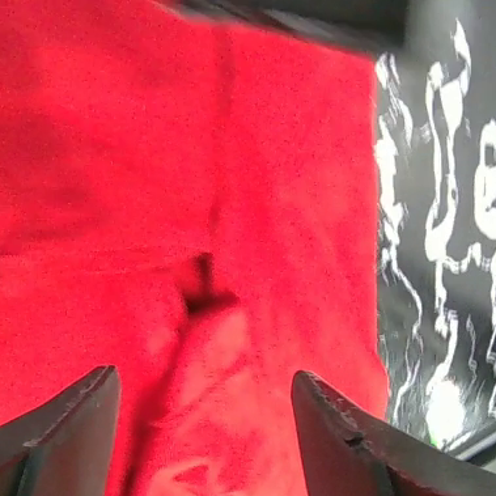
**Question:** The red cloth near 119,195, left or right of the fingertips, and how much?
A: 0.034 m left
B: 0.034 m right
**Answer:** A

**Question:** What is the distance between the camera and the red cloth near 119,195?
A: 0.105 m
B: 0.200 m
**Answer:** B

